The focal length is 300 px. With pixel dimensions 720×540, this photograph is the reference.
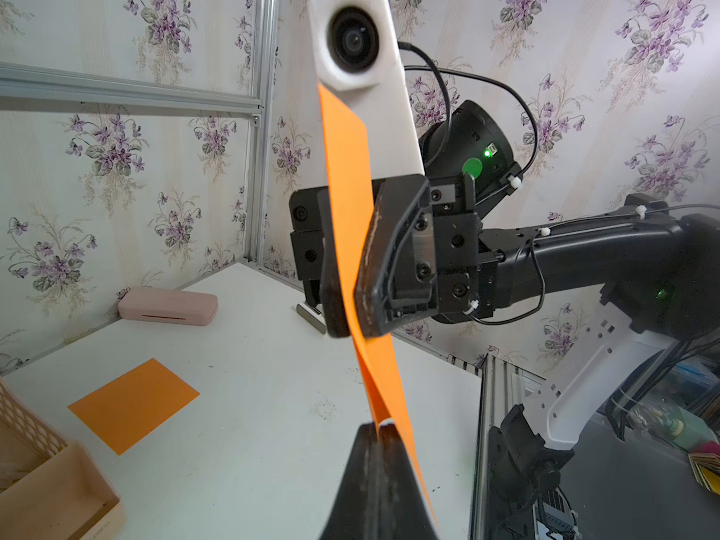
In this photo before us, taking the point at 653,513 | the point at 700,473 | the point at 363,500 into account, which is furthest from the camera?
the point at 700,473

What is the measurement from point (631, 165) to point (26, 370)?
1.08m

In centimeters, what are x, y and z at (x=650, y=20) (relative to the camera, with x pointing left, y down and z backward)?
(-48.7, -39.1, -46.5)

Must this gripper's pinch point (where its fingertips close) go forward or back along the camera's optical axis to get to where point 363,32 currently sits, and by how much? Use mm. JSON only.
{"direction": "forward", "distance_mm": 27}

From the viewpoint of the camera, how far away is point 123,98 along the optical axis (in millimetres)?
520

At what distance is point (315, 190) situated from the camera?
159 millimetres

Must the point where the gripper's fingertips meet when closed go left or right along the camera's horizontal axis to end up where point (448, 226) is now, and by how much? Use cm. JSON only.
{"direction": "right", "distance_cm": 3.8}

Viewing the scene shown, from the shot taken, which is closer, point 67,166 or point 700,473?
point 67,166

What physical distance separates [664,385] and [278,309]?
991 millimetres

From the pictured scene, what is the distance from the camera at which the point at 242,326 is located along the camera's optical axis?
0.68 m

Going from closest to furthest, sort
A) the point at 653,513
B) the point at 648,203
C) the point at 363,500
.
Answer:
the point at 363,500 < the point at 648,203 < the point at 653,513

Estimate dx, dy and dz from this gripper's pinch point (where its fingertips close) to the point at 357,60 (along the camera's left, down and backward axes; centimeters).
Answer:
(0.8, -13.3, -3.2)

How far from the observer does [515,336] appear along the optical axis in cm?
73.4

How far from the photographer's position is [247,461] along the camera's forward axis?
0.45 metres

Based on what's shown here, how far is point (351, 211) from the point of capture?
85mm

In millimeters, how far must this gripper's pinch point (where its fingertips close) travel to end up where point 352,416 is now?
493

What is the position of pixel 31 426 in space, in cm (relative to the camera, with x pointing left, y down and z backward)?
(38.2, 17.1, -38.5)

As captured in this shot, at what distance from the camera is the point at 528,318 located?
2.317 ft

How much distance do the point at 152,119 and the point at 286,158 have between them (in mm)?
304

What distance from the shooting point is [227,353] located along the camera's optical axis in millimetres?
609

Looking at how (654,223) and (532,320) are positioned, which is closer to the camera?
(654,223)

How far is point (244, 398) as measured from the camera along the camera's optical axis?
1.759ft

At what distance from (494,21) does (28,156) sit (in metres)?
0.80

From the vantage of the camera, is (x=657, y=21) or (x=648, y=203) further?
(x=657, y=21)

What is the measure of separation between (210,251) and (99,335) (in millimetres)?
298

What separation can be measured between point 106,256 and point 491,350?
86.6 centimetres

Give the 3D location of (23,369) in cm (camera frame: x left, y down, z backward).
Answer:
(51.7, 14.4, -50.9)
